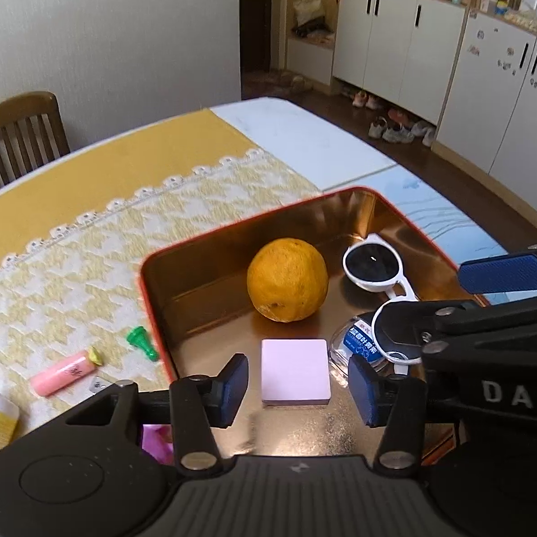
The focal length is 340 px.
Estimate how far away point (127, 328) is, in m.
0.23
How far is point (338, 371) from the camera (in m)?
0.22
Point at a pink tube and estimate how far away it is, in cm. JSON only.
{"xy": [77, 365], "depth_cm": 19.5}
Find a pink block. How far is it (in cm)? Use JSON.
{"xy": [296, 374], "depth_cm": 20.0}
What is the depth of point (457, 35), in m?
1.32
